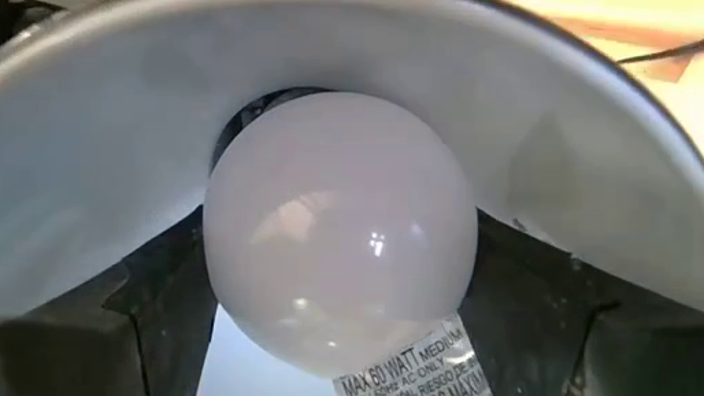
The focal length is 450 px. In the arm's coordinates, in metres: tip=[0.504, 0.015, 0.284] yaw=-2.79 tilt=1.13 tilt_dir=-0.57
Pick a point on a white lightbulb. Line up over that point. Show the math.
White lightbulb: pixel (337, 239)
Where the gripper would land: (683, 306)
Offset right in the picture ≈ 0.024 m, ignoring height (the point only appears left of the landing spot because of the viewpoint)
Offset up in the picture ≈ -0.011 m, ignoring height (the point only appears above the landing spot because of the viewpoint)
Picture right, in the arm's axes = (cos(yaw), sin(yaw)) = (cos(-2.79), sin(-2.79)) = (-0.939, -0.344)
Picture up, in the arm's axes = (-sin(yaw), cos(yaw)) = (0.344, -0.939)
Move = offset right × picture right + offset up × picture up = 0.024 × (-0.939, -0.344) + (-0.011) × (0.344, -0.939) = (-0.026, 0.002) m
New position = tip + move = (0.504, 0.015) + (-0.026, 0.002) = (0.478, 0.017) m
Distance to move = √((-0.026)² + 0.002²) = 0.026 m
Already lined up (within 0.02 m)? 0.026 ≥ 0.02, so no
